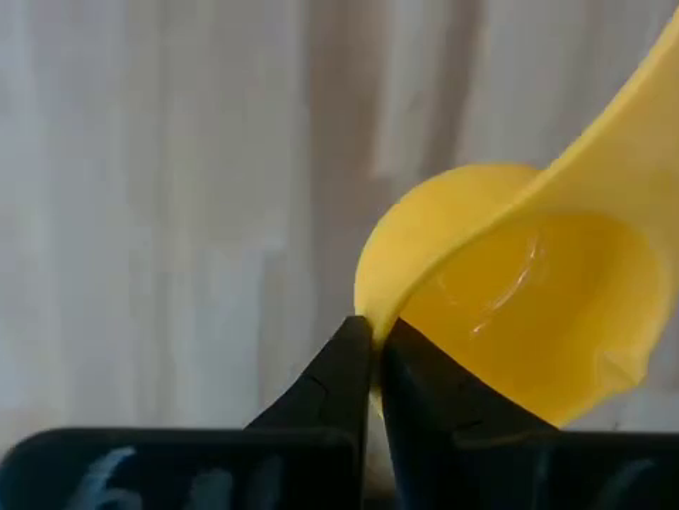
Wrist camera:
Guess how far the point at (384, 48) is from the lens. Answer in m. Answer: 0.227
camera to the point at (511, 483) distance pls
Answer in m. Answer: 0.044
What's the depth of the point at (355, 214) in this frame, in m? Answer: 0.251
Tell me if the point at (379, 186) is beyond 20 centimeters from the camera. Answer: Yes.
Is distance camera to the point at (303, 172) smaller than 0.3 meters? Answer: Yes.
